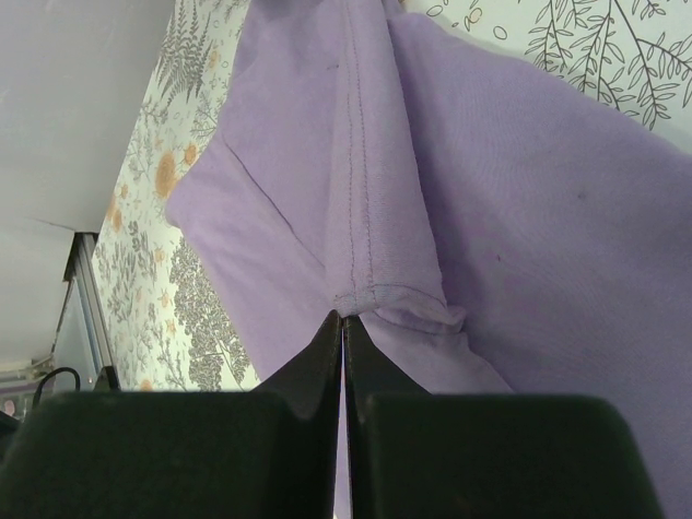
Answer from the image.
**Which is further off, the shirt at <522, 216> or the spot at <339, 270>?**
The shirt at <522, 216> lies farther out.

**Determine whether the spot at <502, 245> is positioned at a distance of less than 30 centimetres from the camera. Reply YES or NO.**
YES

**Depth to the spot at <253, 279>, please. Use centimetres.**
Approximately 27.1 centimetres.

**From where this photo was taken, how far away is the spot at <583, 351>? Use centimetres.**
I'd say 14.4 centimetres.

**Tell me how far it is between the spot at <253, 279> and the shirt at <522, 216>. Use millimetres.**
I'd say 168 millimetres.

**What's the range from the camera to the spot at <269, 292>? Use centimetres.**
The spot at <269, 292> sits about 25.8 centimetres away.

